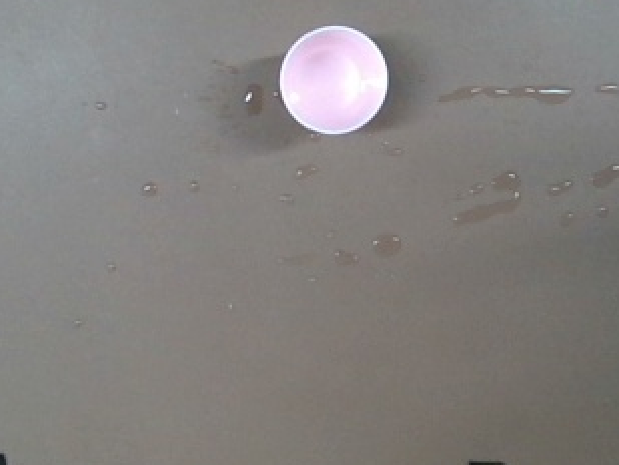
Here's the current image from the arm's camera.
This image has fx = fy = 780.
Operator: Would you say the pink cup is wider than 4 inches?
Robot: No.
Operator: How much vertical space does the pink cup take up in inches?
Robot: 2.2 inches.
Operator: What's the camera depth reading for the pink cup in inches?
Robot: 24.3 inches.
